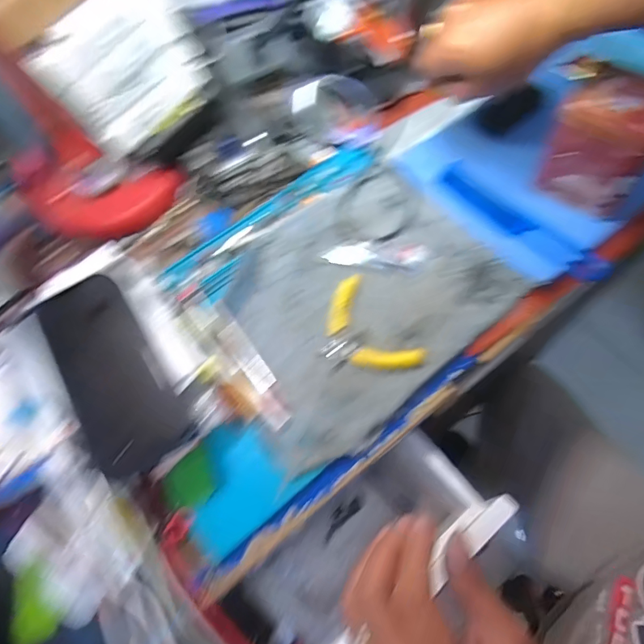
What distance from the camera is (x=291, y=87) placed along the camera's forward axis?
0.54 meters

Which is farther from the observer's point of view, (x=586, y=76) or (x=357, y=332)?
(x=586, y=76)

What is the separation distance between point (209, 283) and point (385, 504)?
1.017ft

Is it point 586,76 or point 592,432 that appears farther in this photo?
point 592,432

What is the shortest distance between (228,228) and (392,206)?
170mm

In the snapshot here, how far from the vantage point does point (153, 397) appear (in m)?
0.34

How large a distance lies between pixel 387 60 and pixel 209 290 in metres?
0.34

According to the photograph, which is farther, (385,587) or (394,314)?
(394,314)

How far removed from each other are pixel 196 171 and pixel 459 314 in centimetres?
31.7

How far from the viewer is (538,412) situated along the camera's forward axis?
0.66 m

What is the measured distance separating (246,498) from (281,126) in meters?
0.38

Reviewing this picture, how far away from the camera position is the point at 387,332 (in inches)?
15.54

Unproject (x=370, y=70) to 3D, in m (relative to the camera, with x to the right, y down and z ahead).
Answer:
(0.057, -0.285, 0.508)

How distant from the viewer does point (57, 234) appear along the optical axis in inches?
18.97

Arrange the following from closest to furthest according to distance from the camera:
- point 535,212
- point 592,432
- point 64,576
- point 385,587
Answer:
point 385,587 → point 64,576 → point 535,212 → point 592,432

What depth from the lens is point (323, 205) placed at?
460mm

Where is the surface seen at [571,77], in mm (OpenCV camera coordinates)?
(289, -282, 497)

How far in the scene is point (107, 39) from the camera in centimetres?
39.1

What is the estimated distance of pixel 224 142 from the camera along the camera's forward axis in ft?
1.60

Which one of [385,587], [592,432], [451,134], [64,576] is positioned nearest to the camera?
[385,587]

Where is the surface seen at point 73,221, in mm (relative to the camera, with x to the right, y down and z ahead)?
(-251, -101, 476)

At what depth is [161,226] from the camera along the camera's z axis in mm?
469

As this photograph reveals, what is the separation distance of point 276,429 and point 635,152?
37.8cm
